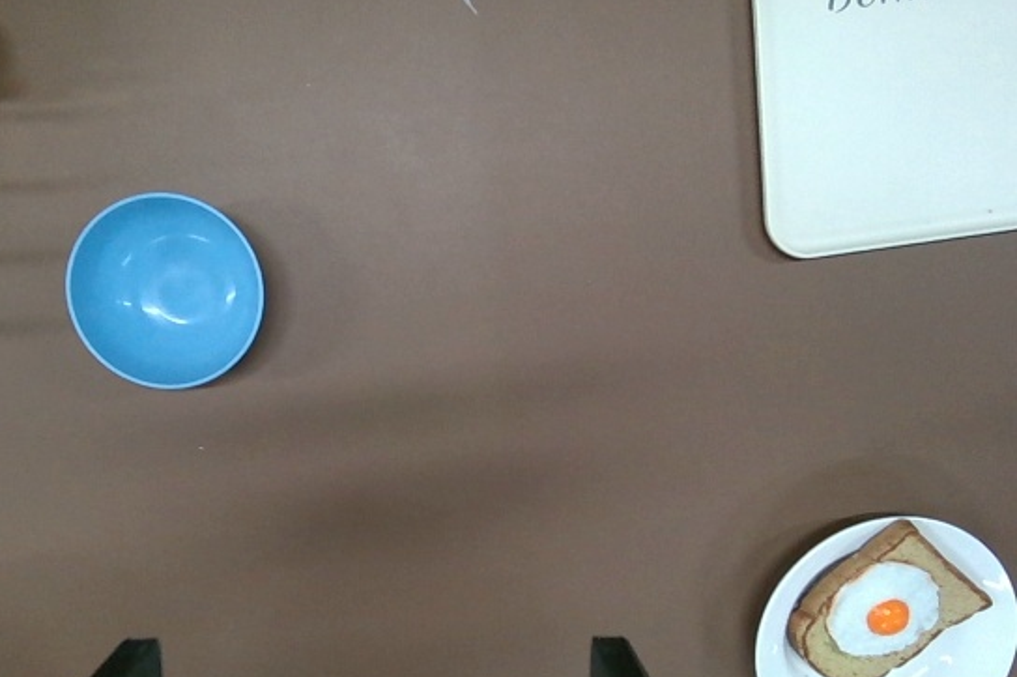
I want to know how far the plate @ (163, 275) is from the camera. 0.535 m
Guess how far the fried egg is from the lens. 0.574 m
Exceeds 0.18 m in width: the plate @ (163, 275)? nope
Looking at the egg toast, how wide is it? 0.135 m
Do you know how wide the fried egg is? 0.089 m
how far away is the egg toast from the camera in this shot 0.563 m
